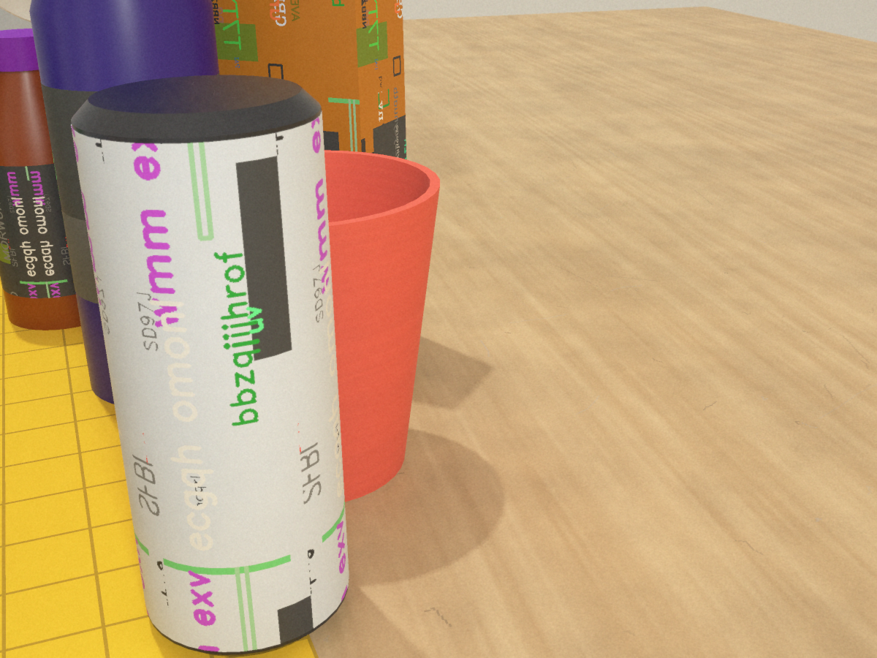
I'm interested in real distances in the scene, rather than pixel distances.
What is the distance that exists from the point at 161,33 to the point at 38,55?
4.5 centimetres

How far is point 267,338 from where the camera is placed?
22.1 cm

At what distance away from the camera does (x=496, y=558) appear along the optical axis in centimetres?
29.0

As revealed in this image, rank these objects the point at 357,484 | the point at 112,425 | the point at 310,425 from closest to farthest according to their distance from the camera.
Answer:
1. the point at 310,425
2. the point at 357,484
3. the point at 112,425

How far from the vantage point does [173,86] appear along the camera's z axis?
22.9 cm

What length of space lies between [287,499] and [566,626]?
81mm

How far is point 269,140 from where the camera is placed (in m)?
0.207

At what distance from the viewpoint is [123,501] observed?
0.320 metres

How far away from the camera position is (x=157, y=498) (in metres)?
0.236

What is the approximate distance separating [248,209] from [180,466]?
0.202 ft

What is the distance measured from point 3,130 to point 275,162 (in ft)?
0.827

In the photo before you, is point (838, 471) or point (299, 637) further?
point (838, 471)

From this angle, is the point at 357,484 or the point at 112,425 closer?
the point at 357,484

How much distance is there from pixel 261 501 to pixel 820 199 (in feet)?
1.567

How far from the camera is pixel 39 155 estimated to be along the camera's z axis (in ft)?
1.368

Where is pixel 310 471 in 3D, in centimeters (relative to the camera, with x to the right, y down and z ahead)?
(-3.0, 3.3, 24.1)

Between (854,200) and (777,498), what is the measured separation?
35.1 centimetres

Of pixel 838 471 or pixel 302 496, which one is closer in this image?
pixel 302 496

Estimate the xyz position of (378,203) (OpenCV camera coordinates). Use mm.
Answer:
(-20, -41, 340)

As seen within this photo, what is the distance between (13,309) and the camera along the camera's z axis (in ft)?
1.468

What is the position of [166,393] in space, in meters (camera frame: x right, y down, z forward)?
(-0.059, 0.014, 0.222)

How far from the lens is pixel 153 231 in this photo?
0.207 metres

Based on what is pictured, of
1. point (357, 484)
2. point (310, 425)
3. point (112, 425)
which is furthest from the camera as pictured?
point (112, 425)
